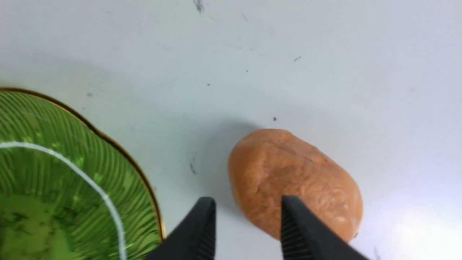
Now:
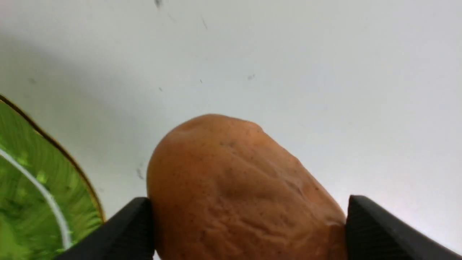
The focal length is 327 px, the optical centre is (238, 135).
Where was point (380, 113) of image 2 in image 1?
[441, 81]
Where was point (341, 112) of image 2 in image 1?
[399, 85]
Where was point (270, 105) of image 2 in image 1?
[324, 89]
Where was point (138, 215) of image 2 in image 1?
on the gripper
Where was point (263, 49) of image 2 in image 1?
[307, 37]
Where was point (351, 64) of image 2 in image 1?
[399, 36]
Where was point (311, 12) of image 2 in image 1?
out of view
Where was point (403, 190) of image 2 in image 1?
out of view
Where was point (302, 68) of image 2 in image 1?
[349, 48]
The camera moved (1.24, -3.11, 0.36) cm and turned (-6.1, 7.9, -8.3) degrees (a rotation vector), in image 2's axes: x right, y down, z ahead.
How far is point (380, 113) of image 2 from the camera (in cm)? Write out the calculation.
Same point in image 1: (441, 81)
Lens distortion: small
With the camera's turn undone = (441, 81) rotated by (6.1, -7.9, 8.3) degrees = (394, 75)
Shift in y = 75 − 113 = -38 px
Pixels from centre = 75 − 135 = -60 px
Depth = (focal length × move down − pixels from centre × move ahead) / shift = (327 × (-3.11) − (-60) × 0.36) / (-38) = (-1016.97 − (-21.6)) / (-38) = -995.37 / (-38) = 26.2 cm
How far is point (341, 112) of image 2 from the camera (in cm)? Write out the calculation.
Same point in image 1: (399, 85)
Lens distortion: small
With the camera's turn undone = (399, 85) rotated by (6.1, -7.9, 8.3) degrees = (356, 73)
Shift in y = 73 − 112 = -39 px
Pixels from centre = 73 − 135 = -62 px
Depth = (focal length × move down − pixels from centre × move ahead) / shift = (327 × (-3.11) − (-62) × 0.36) / (-39) = (-1016.97 − (-22.32)) / (-39) = -994.65 / (-39) = 25.5 cm
